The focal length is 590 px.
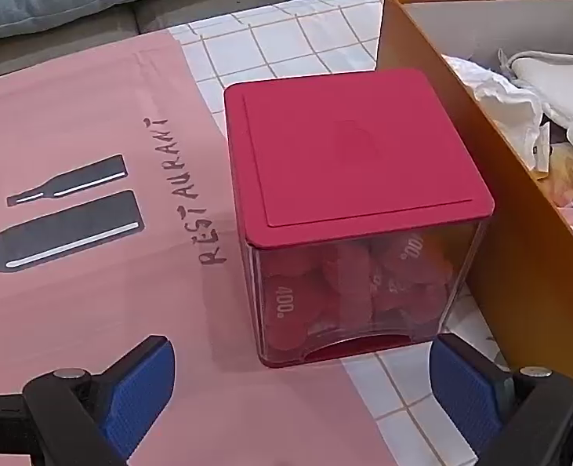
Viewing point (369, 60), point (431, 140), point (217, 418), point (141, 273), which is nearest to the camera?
point (431, 140)

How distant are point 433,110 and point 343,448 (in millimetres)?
191

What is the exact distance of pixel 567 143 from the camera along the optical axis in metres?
0.354

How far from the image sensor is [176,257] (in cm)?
38.9

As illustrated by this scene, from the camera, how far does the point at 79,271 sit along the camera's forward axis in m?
0.382

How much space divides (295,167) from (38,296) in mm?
207

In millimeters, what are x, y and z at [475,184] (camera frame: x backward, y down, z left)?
(-272, -23, -91)

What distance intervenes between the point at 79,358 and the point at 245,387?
4.12 inches

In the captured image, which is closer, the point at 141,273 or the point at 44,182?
the point at 141,273

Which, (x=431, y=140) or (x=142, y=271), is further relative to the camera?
(x=142, y=271)

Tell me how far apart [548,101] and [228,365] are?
281 millimetres

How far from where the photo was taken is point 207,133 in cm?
46.9

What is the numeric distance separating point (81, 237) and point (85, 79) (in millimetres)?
186

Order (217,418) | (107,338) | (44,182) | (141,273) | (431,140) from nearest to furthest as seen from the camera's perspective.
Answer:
(431,140), (217,418), (107,338), (141,273), (44,182)

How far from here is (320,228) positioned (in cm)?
25.6

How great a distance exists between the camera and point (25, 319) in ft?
1.169

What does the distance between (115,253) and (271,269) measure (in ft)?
0.539

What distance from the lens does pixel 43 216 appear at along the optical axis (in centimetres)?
41.2

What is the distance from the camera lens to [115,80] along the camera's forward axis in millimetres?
510

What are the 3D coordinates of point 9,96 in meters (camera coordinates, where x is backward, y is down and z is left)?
(-0.498, -0.126, 0.261)

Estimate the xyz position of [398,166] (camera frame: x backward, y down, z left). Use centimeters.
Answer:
(-27.9, -3.2, -5.4)

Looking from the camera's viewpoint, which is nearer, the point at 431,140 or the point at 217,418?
the point at 431,140

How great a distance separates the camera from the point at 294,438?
1.018 ft
